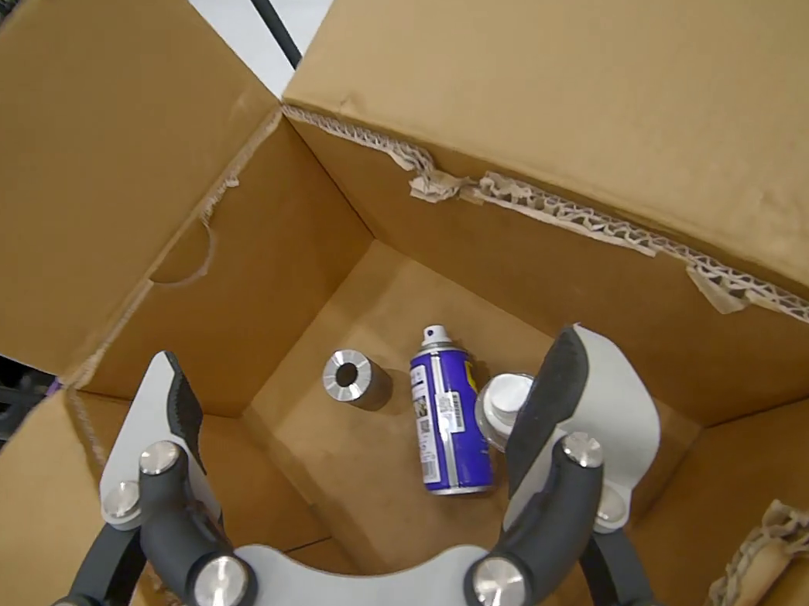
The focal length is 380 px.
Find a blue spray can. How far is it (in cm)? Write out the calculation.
Pixel: (447, 426)
Opposite edges: (439, 325), (460, 495)
Size in the image = √((460 - 439)² + (495 - 325)²) = 171 px
Actual size ≈ 10.9 cm
Distance = focal length · actual size / size in the image = 380 · 10.9 / 171 = 24.2 cm
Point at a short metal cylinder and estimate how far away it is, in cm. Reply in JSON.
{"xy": [356, 380], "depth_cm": 26.0}
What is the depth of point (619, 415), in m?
0.077
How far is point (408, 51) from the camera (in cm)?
18.7
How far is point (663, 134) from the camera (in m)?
0.123
